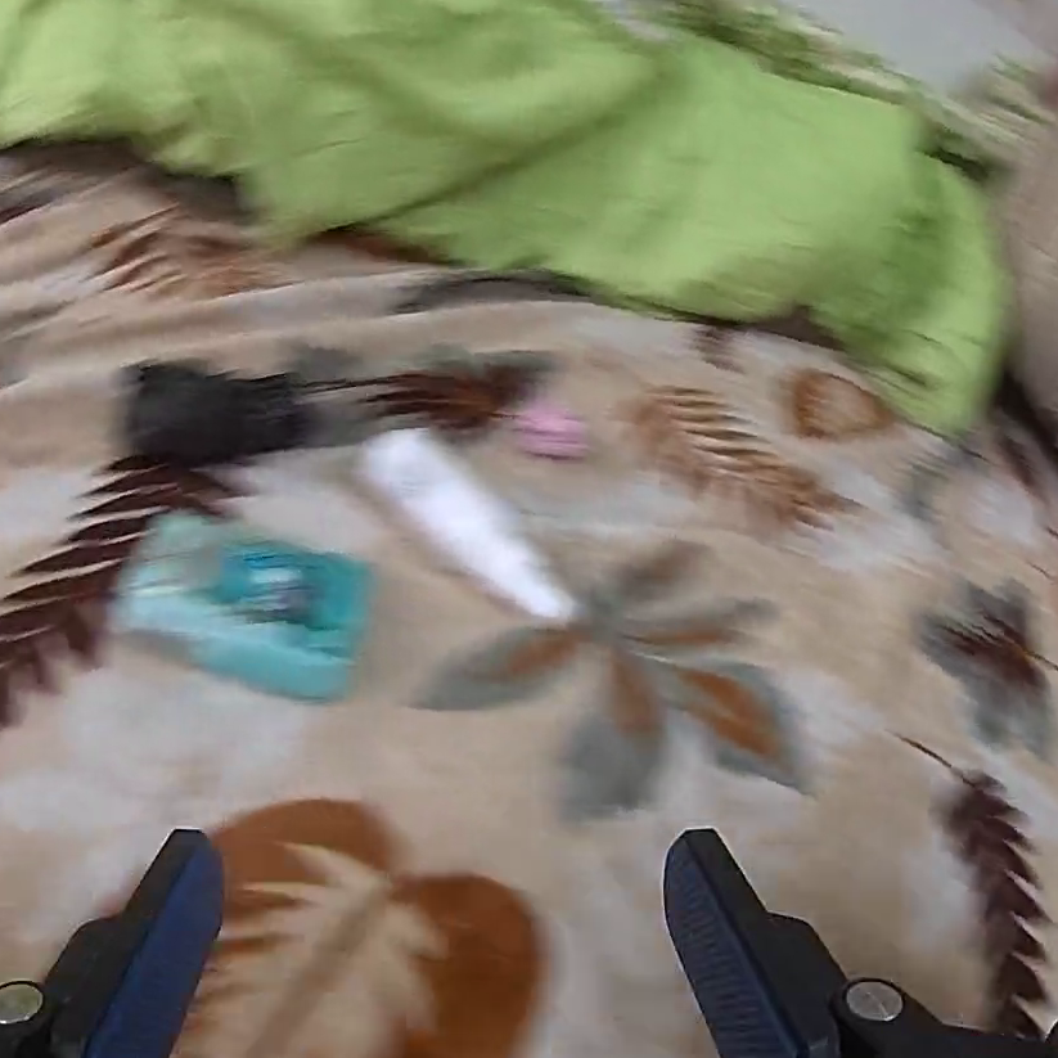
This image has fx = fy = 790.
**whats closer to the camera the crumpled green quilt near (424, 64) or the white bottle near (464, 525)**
The white bottle

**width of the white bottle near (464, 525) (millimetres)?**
32 mm

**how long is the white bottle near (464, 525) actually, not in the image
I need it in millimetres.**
108 mm

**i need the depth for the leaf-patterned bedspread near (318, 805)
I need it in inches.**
9.0 in

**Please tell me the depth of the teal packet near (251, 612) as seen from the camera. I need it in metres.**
0.247 m

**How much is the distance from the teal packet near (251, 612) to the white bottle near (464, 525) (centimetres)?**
9.5 cm

